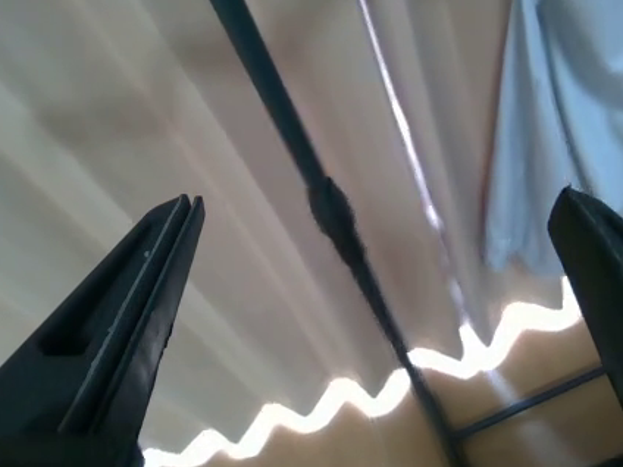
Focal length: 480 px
The spot at pixel (434, 193): how much farther than the spot at pixel (143, 151)? Answer in cm. 11.7 cm
Taking 160 cm as the threshold, is the spot at pixel (523, 375) beyond it from the camera? (yes/no) no
what depth is the spot at pixel (418, 102) at
Answer in cm. 62.3 cm
I'd like to know which is nearer the camera: the spot at pixel (381, 75) or the spot at pixel (560, 58). the spot at pixel (560, 58)
From this vantage point, how far off is the spot at pixel (19, 188)? Answer in cm. 63.6 cm
How far apart, point to point, are the spot at pixel (19, 188) and the spot at pixel (143, 151)? Answer in cm. 16.9 cm
